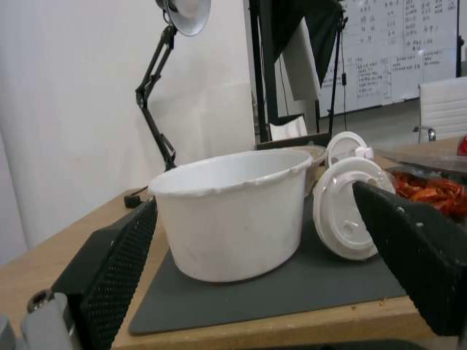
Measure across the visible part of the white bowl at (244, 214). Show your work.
Real size ~ 16.6 cm
Endpoints: (166, 230), (302, 203)
Size in pixels = sqrt((302 - 166)**2 + (230 - 203)**2) = 139 px
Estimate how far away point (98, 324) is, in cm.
7.3
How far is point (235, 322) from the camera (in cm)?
21.7
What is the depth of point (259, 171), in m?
0.43
